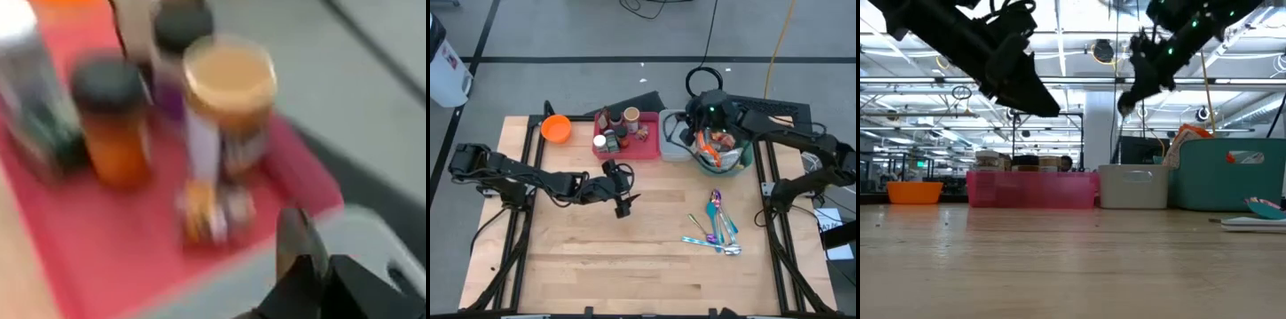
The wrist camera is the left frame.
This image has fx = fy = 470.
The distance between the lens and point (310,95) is 1.700 m.
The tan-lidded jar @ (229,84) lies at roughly 0.298 m from the camera.
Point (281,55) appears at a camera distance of 1.826 m.
